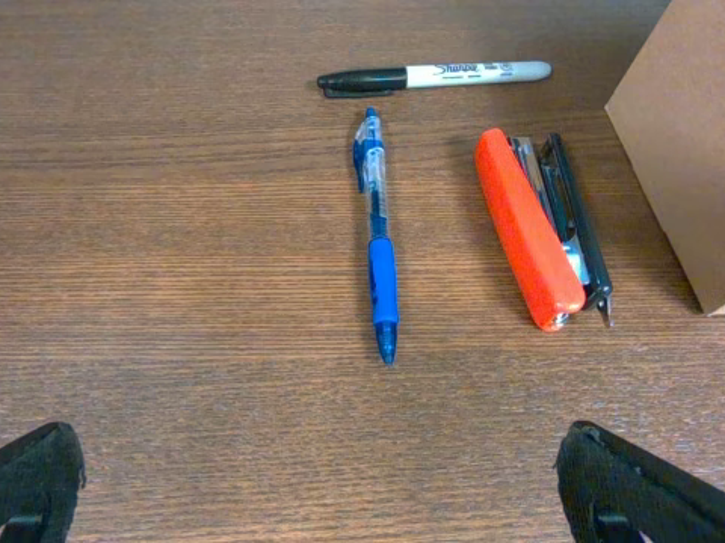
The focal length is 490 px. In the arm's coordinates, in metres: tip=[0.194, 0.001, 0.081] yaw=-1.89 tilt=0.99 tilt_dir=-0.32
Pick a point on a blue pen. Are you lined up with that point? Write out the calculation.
Blue pen: pixel (366, 150)
Spot straight below the gripper: (324, 499)
Error right in the image ≈ 0.021 m
Error up in the image ≈ 0.164 m
Image right, in the arm's axes = (cos(yaw), sin(yaw)) = (cos(-1.89), sin(-1.89)) = (-0.314, -0.949)
Image up, in the arm's axes = (-sin(yaw), cos(yaw)) = (0.949, -0.314)
Move = error right × image right + error up × image up = 0.021 × (-0.314, -0.949) + 0.164 × (0.949, -0.314) = (0.149, -0.071) m
New position = tip + move = (0.194, 0.001) + (0.149, -0.071) = (0.343, -0.070) m
Length of the move = √(0.149² + (-0.071)²) = 0.165 m
Lined up (within 0.02 m)? 0.165 ≥ 0.02, so no
